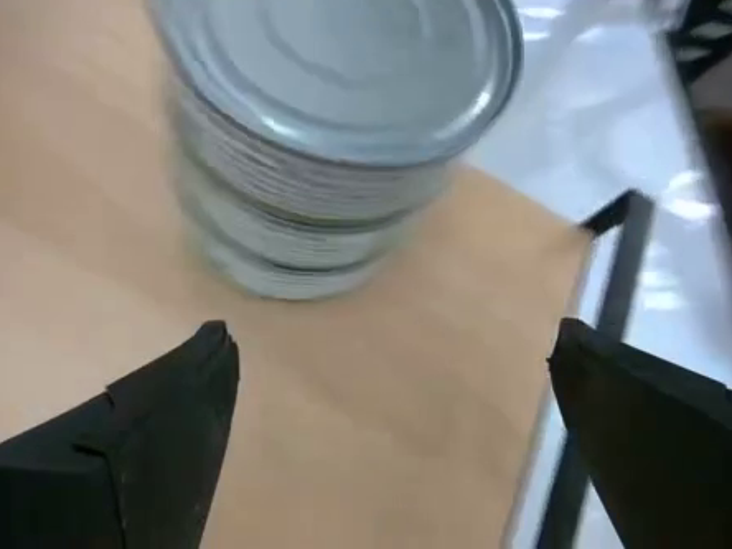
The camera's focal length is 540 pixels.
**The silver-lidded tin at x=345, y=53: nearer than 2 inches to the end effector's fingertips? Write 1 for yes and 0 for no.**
0

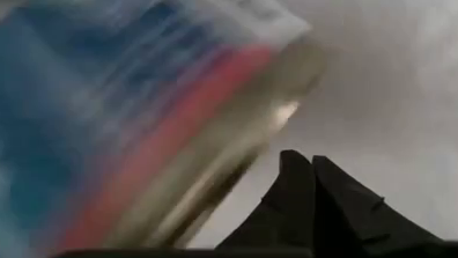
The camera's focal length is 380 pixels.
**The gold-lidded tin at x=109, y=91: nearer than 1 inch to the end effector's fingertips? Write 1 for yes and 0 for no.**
0

